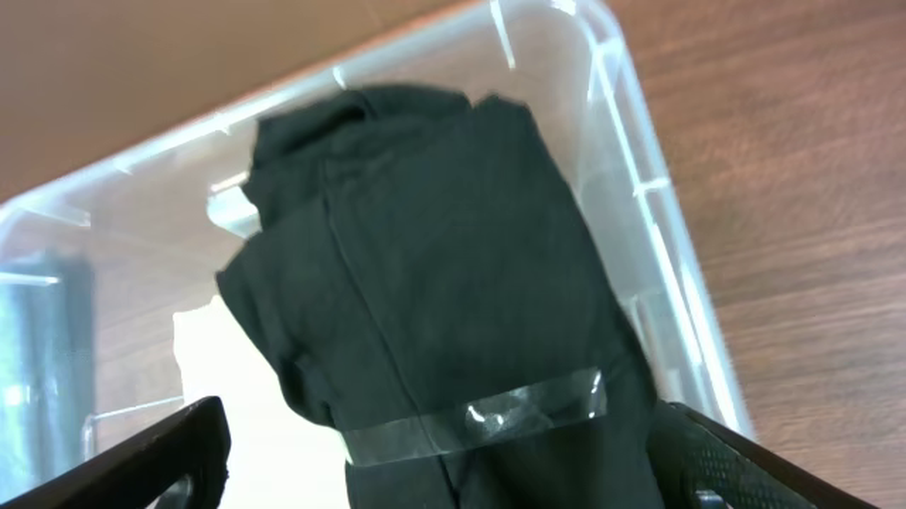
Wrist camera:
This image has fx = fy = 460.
To line up with the container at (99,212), the gripper must shift left.
To point right at the cloth at (288,454), the image-frame shift for the gripper is down.
From the hand's current position, the cloth at (288,454) is to the left.
The TCP, moving up or down in the tool frame to center on the container, needs to go 0.4 cm up.
In the gripper's forward direction, the gap from the tips to the container measures 11.6 cm.
To be level with the cloth at (288,454), the gripper must still advance 13.1 cm.
